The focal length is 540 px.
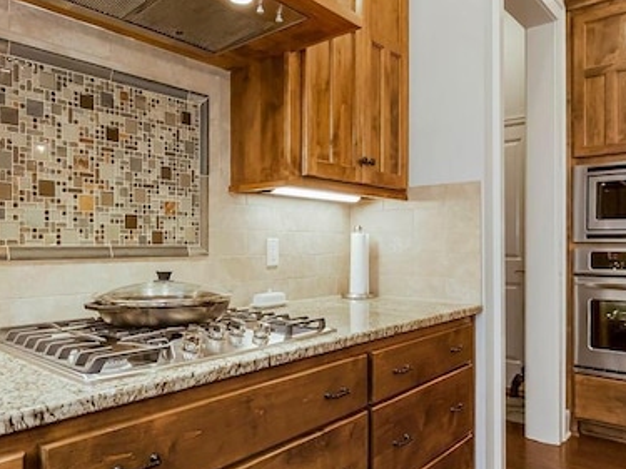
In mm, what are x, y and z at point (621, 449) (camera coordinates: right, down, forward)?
(1701, 1199, 3280)

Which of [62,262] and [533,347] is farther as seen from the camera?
[533,347]

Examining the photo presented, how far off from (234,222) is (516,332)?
275cm

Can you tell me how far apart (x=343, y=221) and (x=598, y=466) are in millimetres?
1853

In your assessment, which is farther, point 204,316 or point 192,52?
point 192,52

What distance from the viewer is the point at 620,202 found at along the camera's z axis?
131 inches

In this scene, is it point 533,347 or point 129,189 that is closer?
point 129,189

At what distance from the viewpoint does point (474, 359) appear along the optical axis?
235 cm

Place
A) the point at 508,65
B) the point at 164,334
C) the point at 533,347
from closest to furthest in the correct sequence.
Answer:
the point at 164,334, the point at 533,347, the point at 508,65

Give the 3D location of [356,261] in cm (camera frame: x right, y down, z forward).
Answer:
(19, 12, 253)

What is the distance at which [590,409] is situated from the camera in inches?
134

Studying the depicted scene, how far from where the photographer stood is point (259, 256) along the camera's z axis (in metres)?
2.24

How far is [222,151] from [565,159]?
2269mm

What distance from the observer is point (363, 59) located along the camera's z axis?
7.38 feet

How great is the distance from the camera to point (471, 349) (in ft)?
7.58

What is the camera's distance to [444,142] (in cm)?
246

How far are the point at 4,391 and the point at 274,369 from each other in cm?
60

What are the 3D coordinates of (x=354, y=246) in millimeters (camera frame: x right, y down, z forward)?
(183, 52, 2543)

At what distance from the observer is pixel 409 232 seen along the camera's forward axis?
8.37 feet

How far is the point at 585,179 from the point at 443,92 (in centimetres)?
145

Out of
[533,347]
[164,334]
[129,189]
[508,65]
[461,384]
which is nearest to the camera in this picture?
[164,334]

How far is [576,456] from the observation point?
316 centimetres

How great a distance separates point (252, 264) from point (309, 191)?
378mm
